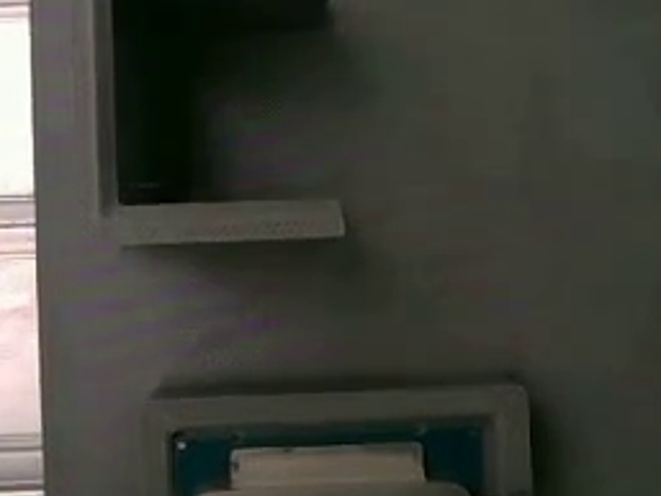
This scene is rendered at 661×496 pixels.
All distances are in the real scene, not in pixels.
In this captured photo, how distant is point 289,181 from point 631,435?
6.9 cm

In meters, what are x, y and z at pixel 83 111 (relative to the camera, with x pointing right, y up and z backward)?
(-0.030, 0.017, -0.124)

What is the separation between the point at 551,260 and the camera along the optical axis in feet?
0.55

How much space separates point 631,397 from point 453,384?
29mm

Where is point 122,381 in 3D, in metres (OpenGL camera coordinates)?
(-0.033, -0.021, -0.164)

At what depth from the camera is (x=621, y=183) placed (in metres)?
0.17

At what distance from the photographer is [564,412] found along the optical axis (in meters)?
0.17

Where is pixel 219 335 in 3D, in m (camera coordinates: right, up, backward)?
(-0.018, -0.014, -0.165)

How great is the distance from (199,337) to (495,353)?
4.8cm

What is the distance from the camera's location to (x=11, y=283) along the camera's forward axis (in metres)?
0.17

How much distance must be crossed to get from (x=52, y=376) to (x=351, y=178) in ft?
0.19

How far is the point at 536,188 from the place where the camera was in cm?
16.6

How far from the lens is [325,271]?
165 millimetres

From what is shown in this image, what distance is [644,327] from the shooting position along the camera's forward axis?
6.61 inches

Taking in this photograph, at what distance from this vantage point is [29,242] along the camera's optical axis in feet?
0.56

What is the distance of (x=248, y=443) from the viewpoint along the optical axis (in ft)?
0.50

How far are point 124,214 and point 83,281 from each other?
0.141 ft
